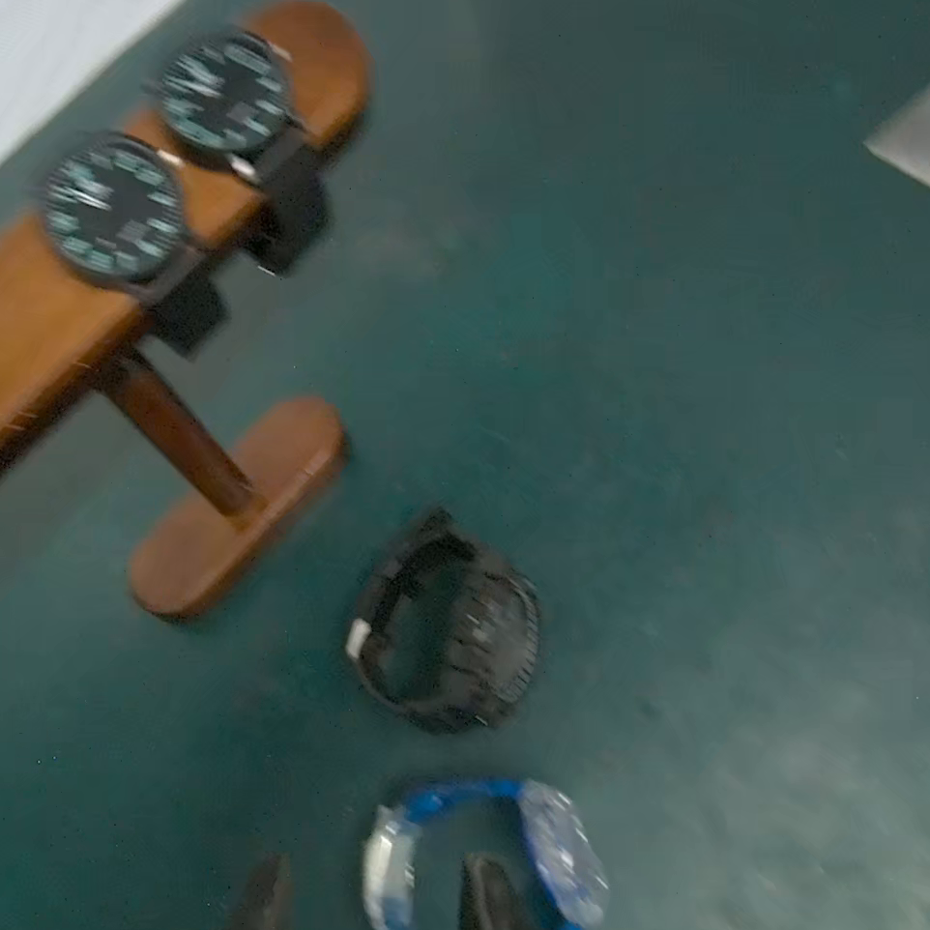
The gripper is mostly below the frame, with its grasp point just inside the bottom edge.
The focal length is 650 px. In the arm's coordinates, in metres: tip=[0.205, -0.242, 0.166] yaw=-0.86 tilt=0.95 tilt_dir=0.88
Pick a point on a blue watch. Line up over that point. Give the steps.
Blue watch: pixel (563, 865)
Going straight down, the gripper lands at: (479, 885)
Offset right in the picture ≈ 0.029 m
Offset up in the picture ≈ 0.005 m
Picture right, in the arm's axes = (cos(yaw), sin(yaw)) = (cos(-0.86), sin(-0.86)) = (0.652, -0.758)
Picture up, in the arm's axes = (-sin(yaw), cos(yaw)) = (0.758, 0.652)
Move = offset right × picture right + offset up × picture up = 0.029 × (0.652, -0.758) + 0.005 × (0.758, 0.652) = (0.023, -0.019) m
New position = tip + move = (0.205, -0.242) + (0.023, -0.019) = (0.228, -0.261) m
Length of the move = √(0.023² + (-0.019)²) = 0.030 m
Lined up before moving (within 0.02 m)? 0.030 ≥ 0.02, so no
